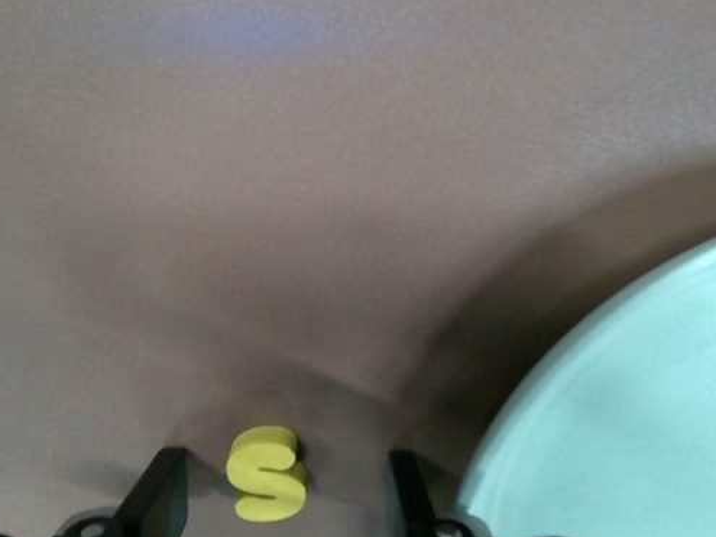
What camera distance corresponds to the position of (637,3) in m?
0.125

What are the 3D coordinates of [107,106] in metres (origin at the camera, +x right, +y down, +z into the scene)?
(-0.056, -0.036, 0.122)

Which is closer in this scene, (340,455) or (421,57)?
(421,57)

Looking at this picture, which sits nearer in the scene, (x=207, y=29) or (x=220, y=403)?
(x=207, y=29)

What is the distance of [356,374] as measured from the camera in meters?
0.144

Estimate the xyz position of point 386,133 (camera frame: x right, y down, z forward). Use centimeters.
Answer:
(0.6, -3.1, 12.8)

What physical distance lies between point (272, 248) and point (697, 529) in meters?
0.137

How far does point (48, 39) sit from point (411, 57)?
0.079 meters

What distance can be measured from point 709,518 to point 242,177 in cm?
15.2

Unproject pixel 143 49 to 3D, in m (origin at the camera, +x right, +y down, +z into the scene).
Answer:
(-0.047, -0.047, 0.119)

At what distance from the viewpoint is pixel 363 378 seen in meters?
0.144

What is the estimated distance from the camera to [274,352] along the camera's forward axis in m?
0.141

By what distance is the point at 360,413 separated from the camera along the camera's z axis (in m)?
0.147

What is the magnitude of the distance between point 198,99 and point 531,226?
83 millimetres

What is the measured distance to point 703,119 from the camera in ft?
0.435

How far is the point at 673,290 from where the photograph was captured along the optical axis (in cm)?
13.4

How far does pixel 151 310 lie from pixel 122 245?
0.017 meters

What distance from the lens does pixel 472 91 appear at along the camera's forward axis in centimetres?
12.7

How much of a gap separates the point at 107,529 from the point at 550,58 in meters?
0.138

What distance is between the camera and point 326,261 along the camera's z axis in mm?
135
